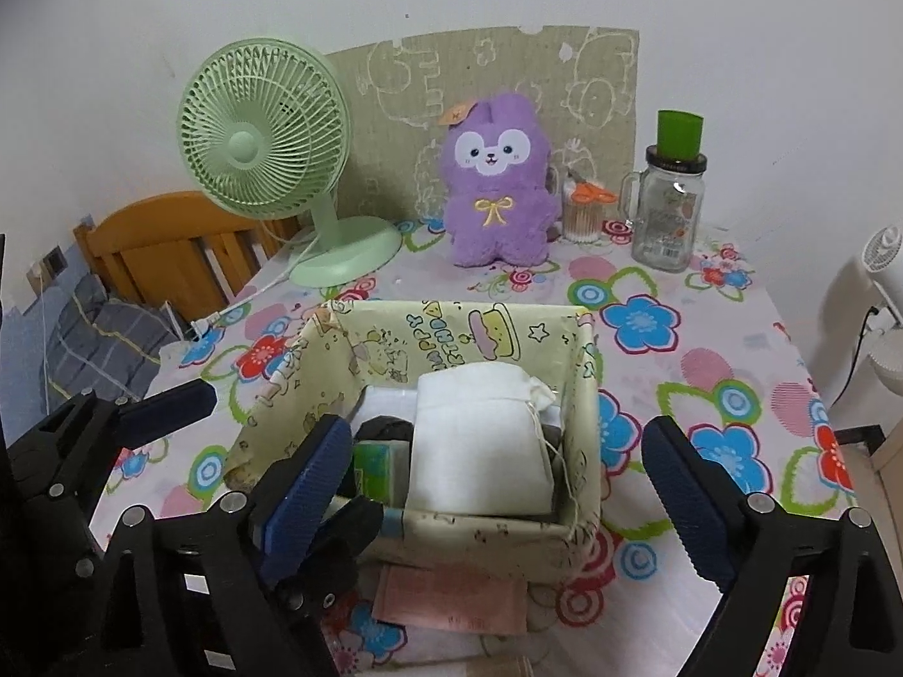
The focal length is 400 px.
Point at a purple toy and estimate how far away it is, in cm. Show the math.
Position in the image: (500, 209)
Edge pixels: (446, 185), (545, 177)
Apparent size = sqrt((545 - 446)**2 + (185 - 177)**2) = 99 px
Physical size ~ 12.0 cm
Distance from the camera = focal length * physical size / apparent size = 400 * 12.0 / 99 = 48.5 cm
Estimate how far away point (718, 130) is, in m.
0.450
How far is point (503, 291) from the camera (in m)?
0.442
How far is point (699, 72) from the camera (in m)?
0.405
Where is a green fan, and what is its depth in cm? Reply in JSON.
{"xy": [262, 114], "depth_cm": 30.0}
